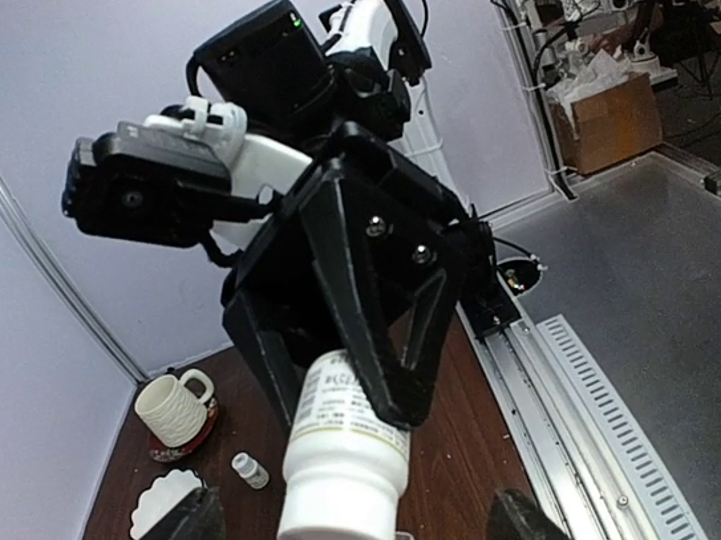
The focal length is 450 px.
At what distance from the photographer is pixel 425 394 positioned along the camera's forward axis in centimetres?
12.2

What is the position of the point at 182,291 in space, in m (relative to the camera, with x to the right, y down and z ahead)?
(-0.371, 0.043, 0.882)

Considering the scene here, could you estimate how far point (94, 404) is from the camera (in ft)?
2.60

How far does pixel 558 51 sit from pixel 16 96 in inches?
40.09

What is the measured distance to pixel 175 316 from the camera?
91.0 cm

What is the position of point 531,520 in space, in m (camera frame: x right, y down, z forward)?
(0.034, 0.049, 0.074)

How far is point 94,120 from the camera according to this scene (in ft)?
2.28

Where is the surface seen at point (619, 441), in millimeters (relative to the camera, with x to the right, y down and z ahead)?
(264, 172, 380)

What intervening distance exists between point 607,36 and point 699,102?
271.3 cm

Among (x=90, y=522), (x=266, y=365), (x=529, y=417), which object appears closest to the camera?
(x=266, y=365)

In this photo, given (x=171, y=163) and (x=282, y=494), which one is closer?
(x=171, y=163)

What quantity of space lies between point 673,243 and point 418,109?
0.43 meters

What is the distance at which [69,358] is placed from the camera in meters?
0.78

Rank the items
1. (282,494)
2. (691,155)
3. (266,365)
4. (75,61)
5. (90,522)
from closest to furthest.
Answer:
(266,365) < (282,494) < (90,522) < (75,61) < (691,155)

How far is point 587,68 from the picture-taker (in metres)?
0.73

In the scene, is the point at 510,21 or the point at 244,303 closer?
the point at 244,303

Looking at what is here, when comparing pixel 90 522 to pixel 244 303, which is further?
pixel 90 522

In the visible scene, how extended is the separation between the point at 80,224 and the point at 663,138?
39.99 inches

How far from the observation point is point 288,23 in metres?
0.19

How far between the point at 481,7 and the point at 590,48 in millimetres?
237

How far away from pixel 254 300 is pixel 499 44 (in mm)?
723

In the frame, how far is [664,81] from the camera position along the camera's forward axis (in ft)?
3.29

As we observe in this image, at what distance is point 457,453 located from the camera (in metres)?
0.46
